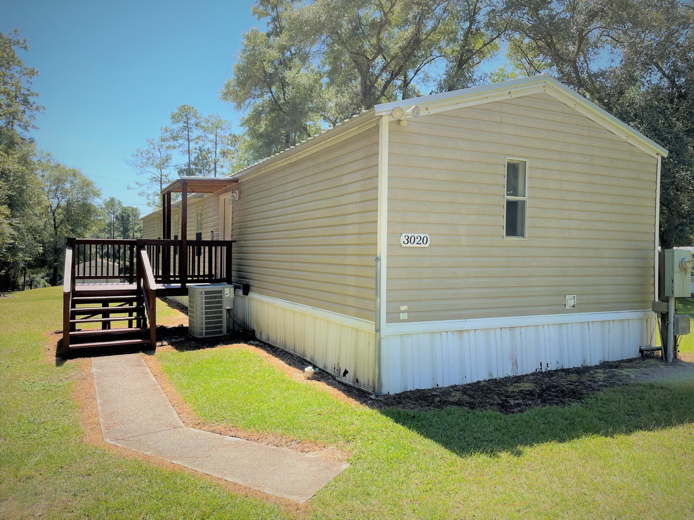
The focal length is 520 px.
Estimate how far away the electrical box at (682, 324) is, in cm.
759.9
